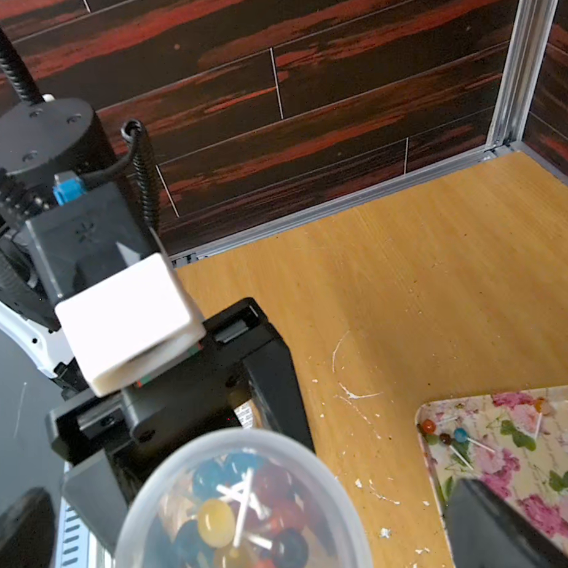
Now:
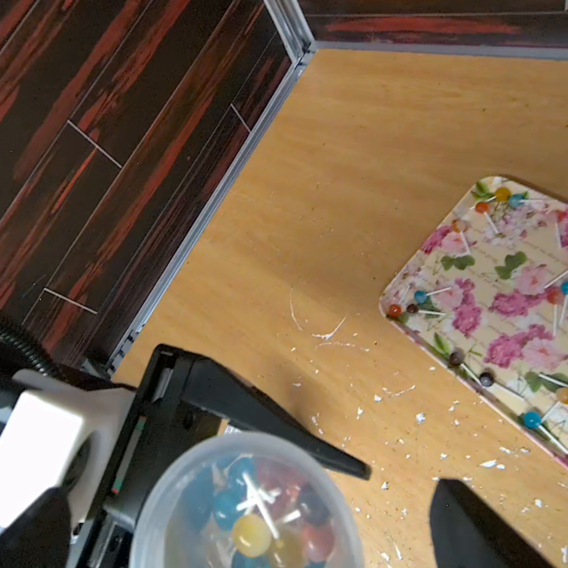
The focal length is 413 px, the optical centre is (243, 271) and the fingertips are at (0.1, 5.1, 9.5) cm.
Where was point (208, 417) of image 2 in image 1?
[246, 390]
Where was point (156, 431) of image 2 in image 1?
[204, 367]
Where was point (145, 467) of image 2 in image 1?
[177, 387]
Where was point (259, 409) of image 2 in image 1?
[299, 421]
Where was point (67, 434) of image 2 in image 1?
[169, 322]
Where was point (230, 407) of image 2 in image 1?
[273, 399]
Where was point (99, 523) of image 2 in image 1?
[107, 396]
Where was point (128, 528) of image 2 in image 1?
[127, 421]
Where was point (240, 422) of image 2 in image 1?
[274, 418]
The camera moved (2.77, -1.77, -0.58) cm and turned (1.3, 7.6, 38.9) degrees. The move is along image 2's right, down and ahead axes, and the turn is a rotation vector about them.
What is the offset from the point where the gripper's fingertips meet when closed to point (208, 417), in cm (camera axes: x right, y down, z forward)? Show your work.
Same point in image 1: (246, 390)
Lens distortion: small
Without the rotation = (246, 390) rotated by (-1.3, -7.6, -38.9) degrees = (273, 388)
Disparity in x = 273 - 208 = 65 px
Pixels from centre = 273 - 243 = 30 px
Depth = (focal length · move right - pixels from centre · move ahead) / disparity = (413 · 2.77 - 30 · (-0.58)) / 65 = (1144.01 - (-17.4)) / 65 = 1161.41 / 65 = 17.9 cm
Right of the camera ≈ -1.5 cm
Down from the camera ≈ 5.9 cm
From the fingertips = (right, down, depth) - fingertips = (-1.5, 5.9, 17.9) - (0.1, 5.1, 9.5) = (-1.6, 0.8, 8.4) cm
Is that point where the fingertips would close? no
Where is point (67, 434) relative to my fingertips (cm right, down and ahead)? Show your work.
Same point in image 1: (169, 322)
Lens distortion: small
Without the rotation = (169, 322) rotated by (-1.3, -7.6, -38.9) degrees = (168, 387)
Disparity in x = 168 - 67 = 101 px
Pixels from centre = 168 - 243 = -75 px
Depth = (focal length · move right - pixels from centre · move ahead) / disparity = (413 · 2.77 - (-75) · (-0.58)) / 101 = (1144.01 - 43.5) / 101 = 1100.51 / 101 = 10.9 cm
Right of the camera ≈ -4.7 cm
Down from the camera ≈ 4.0 cm
From the fingertips = (right, down, depth) - fingertips = (-4.7, 4.0, 10.9) - (0.1, 5.1, 9.5) = (-4.8, -1.1, 1.4) cm
Is that point where the fingertips would close? no
